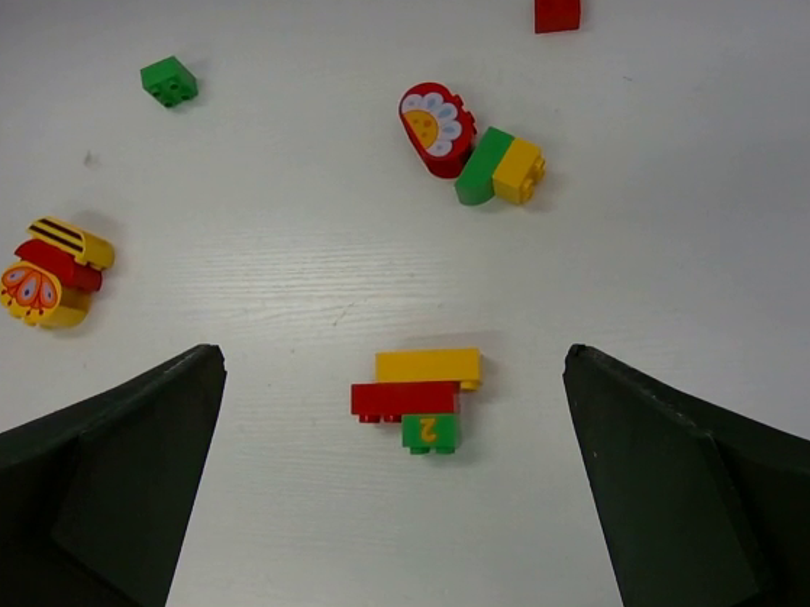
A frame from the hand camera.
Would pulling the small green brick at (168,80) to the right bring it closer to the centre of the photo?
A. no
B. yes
B

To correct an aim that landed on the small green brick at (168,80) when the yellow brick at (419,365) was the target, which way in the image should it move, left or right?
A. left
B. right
B

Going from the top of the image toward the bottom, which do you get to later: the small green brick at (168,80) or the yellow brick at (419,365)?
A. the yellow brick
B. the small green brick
A

